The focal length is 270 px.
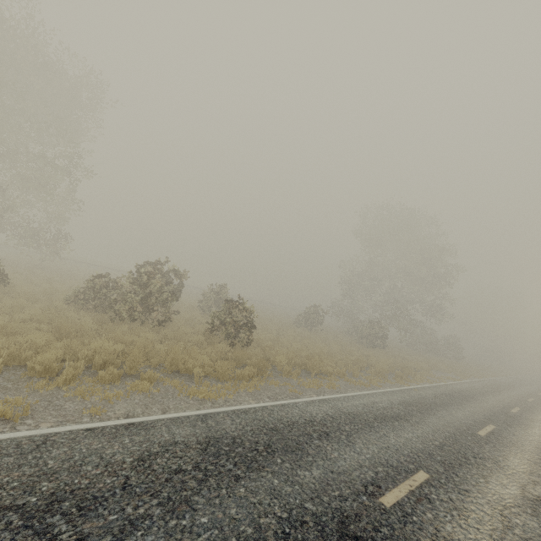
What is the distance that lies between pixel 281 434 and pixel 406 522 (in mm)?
2584

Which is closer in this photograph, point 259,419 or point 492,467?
point 259,419

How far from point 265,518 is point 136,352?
5615mm

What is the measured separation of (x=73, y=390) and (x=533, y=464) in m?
12.5

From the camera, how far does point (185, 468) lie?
420cm

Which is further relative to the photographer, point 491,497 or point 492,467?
point 492,467

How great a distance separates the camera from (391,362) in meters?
19.2

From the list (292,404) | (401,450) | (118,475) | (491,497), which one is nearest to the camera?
(118,475)

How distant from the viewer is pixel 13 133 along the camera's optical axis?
65.9ft

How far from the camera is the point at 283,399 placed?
8.55 meters

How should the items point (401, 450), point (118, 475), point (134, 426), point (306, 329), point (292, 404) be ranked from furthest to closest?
point (306, 329)
point (292, 404)
point (401, 450)
point (134, 426)
point (118, 475)

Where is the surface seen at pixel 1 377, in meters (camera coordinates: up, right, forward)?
(-2.32, -5.85, 5.88)

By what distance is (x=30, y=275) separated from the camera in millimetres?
17375

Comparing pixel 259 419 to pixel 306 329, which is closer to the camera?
pixel 259 419

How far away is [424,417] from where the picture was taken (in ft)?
31.3

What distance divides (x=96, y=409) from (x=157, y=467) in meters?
2.41

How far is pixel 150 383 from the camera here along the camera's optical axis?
7.34 metres

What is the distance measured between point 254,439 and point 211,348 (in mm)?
5990

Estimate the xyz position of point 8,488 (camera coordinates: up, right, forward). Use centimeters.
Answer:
(-257, -310, 319)
